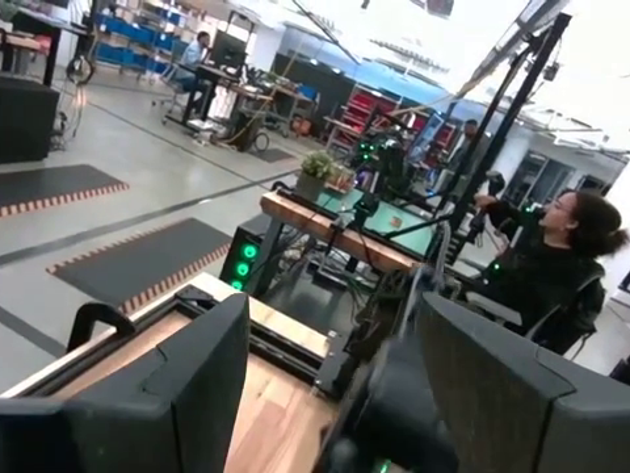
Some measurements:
Work out how far pixel [383, 218] is from the camera's viewpoint.
2.13 m
dist pixel [326, 99] to pixel [179, 202]?
2.81 m
Determine the distance from pixel [383, 218] to pixel [163, 40].
4.73 m
How far is pixel [179, 202] from where the picture was taken?
3.71 m
Please report the distance between the lens and pixel [326, 99].
5.66 m
